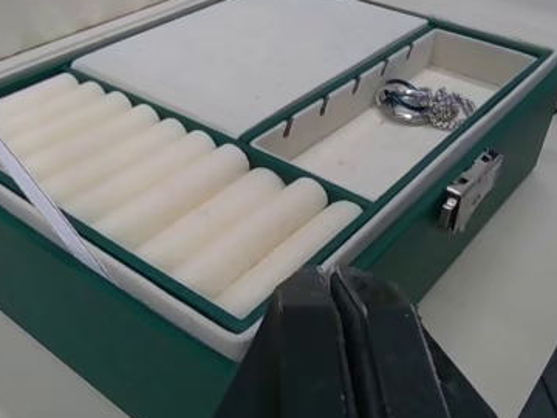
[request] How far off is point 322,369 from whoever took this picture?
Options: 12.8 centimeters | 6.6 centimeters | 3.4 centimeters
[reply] 6.6 centimeters
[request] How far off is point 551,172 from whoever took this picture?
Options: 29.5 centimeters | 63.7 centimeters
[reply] 29.5 centimeters
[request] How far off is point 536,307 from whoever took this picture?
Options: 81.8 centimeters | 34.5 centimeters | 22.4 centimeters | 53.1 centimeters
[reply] 22.4 centimeters
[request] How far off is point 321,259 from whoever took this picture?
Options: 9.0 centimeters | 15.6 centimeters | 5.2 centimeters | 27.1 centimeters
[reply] 15.6 centimeters
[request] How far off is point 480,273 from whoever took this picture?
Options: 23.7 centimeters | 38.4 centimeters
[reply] 23.7 centimeters
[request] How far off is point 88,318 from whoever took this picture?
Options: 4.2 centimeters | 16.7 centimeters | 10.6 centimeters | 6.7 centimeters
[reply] 16.7 centimeters
